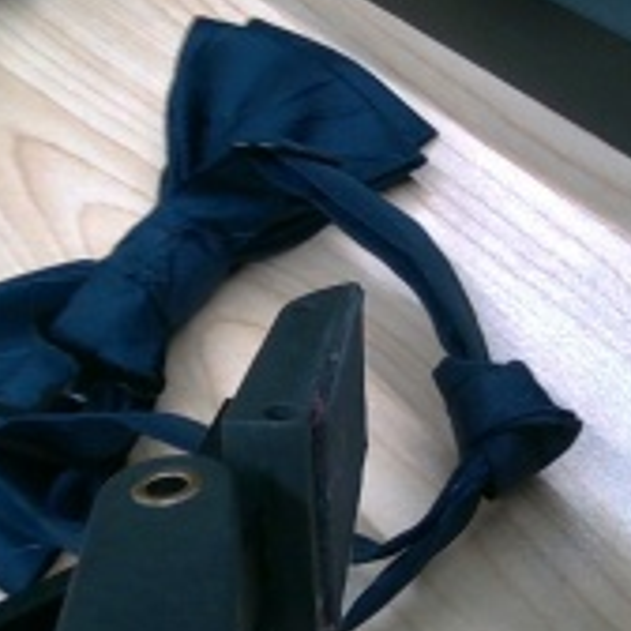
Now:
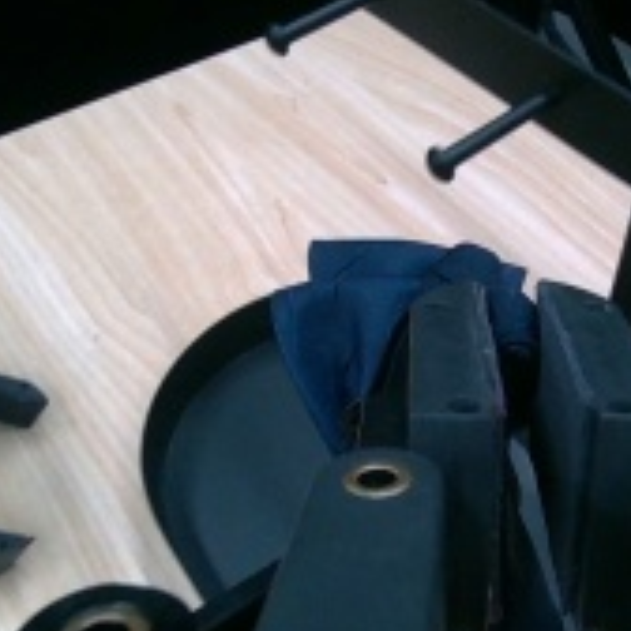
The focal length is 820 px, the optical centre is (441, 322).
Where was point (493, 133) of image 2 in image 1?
out of view
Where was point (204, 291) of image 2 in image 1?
out of view
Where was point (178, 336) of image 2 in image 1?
out of view
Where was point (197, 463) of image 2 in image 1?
out of view
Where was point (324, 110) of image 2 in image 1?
out of view
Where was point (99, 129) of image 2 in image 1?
out of view
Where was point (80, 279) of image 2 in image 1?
out of view
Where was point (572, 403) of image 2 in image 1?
on the gripper
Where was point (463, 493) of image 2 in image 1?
on the gripper
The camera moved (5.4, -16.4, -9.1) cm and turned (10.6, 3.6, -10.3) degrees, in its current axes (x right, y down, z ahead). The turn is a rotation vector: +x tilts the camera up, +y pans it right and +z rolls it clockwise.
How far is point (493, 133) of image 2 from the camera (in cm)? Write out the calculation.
Match in image 1: out of view, so can't triangulate
Estimated depth ≈ 19.8 cm
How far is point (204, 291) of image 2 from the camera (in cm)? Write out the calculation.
Match in image 1: out of view, so can't triangulate
Estimated depth ≈ 41.1 cm
